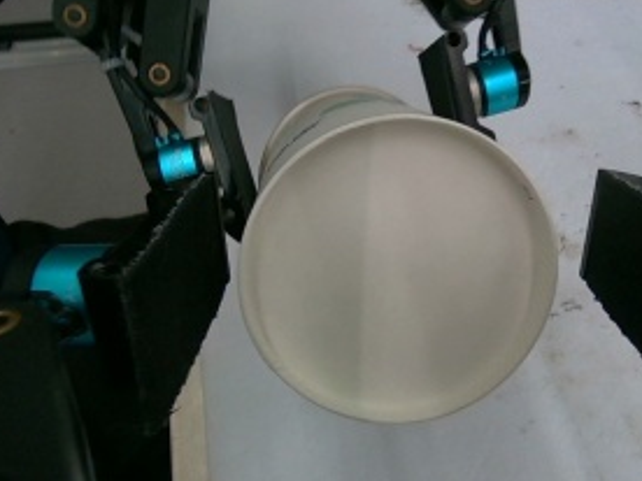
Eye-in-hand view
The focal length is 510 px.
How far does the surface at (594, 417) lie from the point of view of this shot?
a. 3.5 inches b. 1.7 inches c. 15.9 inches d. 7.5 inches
d.

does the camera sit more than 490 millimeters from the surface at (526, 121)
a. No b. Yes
a.

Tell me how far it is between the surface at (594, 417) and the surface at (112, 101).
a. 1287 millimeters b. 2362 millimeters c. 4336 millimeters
a.

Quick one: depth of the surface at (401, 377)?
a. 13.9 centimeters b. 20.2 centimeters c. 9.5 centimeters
c.

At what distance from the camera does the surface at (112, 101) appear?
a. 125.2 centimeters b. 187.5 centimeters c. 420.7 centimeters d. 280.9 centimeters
a.

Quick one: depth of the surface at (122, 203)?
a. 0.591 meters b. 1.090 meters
b.

